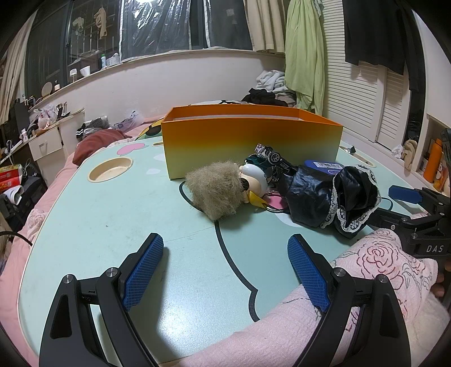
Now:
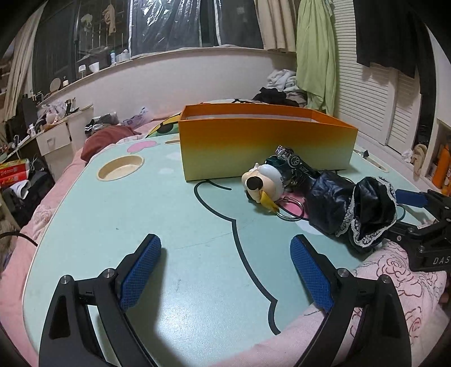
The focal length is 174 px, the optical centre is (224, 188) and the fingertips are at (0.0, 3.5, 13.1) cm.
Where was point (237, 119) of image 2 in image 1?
[222, 119]
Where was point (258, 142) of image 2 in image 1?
[241, 141]
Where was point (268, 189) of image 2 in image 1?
[254, 188]
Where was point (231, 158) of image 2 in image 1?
[214, 157]
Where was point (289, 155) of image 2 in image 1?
[269, 152]
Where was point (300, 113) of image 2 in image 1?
[286, 112]
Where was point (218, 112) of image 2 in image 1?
[204, 113]
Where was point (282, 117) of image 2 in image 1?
[267, 117]
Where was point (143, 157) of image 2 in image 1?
[132, 158]
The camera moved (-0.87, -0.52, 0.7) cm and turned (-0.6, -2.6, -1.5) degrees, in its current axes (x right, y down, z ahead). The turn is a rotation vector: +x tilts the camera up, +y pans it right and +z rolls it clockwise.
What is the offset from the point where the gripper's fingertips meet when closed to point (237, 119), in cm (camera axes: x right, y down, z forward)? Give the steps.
Same point in image 1: (222, 119)
Lens distortion: small
Without the rotation = (222, 119) rotated by (0.6, 2.6, 1.5) degrees = (232, 117)
Disparity in x = 232 - 237 = -5 px, too small to triangulate
Estimated depth: about 15.3 cm
Right of the camera: about 1.3 cm
Down from the camera: about -6.4 cm
Offset = (right, down, depth) - fingertips = (1.3, -6.4, 15.3) - (0.0, 3.5, 13.1) = (1.3, -9.9, 2.2) cm
Between the fingers? no
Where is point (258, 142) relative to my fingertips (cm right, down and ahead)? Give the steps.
Same point in image 1: (241, 141)
Lens distortion: small
Without the rotation = (241, 141) rotated by (0.6, 2.6, 1.5) degrees = (250, 139)
Disparity in x = 250 - 258 = -8 px, too small to triangulate
Estimated depth: about 17.0 cm
Right of the camera: about 3.5 cm
Down from the camera: about -4.7 cm
Offset = (right, down, depth) - fingertips = (3.5, -4.7, 17.0) - (0.0, 3.5, 13.1) = (3.5, -8.2, 3.9) cm
Between the fingers? no
